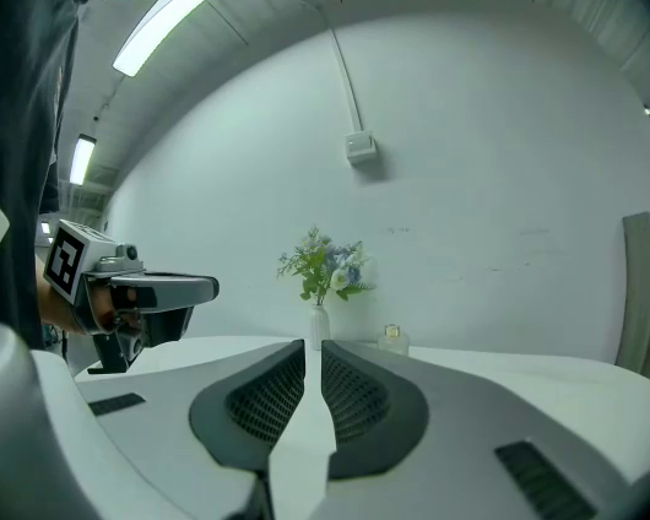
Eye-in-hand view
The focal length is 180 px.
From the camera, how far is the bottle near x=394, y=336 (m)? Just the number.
0.365

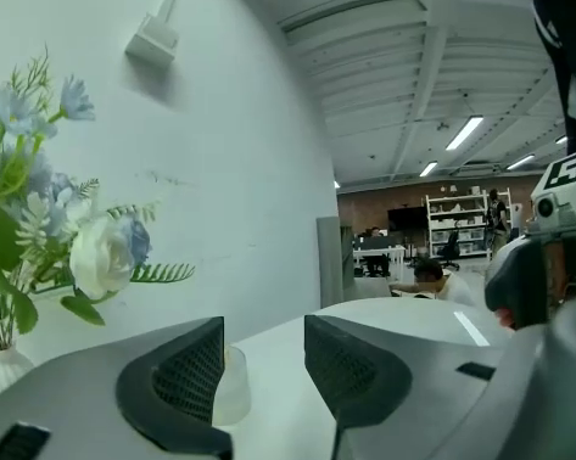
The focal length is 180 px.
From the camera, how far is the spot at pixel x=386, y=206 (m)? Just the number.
4.494

